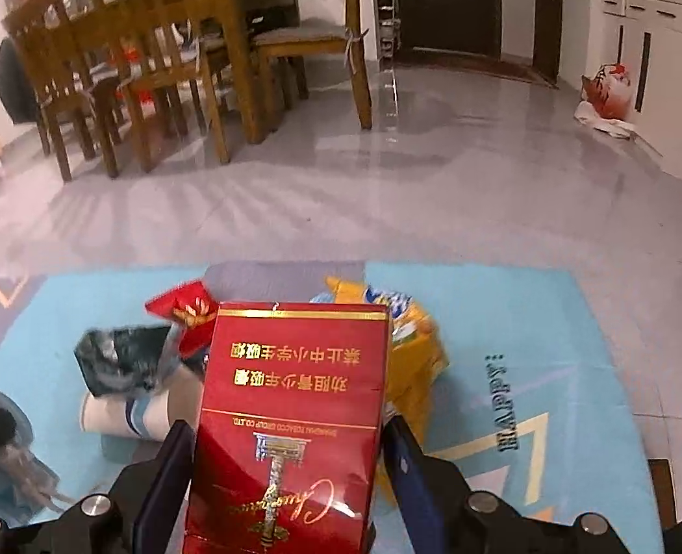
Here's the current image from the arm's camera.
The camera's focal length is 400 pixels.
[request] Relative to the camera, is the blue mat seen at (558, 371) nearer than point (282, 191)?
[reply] Yes
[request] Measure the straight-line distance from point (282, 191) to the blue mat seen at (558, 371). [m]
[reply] 1.047 metres
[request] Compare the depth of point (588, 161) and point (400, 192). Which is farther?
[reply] Point (588, 161)
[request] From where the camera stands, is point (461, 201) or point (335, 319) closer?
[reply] Point (335, 319)
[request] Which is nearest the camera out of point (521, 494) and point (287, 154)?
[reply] Point (521, 494)
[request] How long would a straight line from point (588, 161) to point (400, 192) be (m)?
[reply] 0.997 metres
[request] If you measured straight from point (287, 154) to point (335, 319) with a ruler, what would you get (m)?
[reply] 1.433 metres
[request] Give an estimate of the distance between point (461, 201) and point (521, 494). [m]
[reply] 1.020 metres
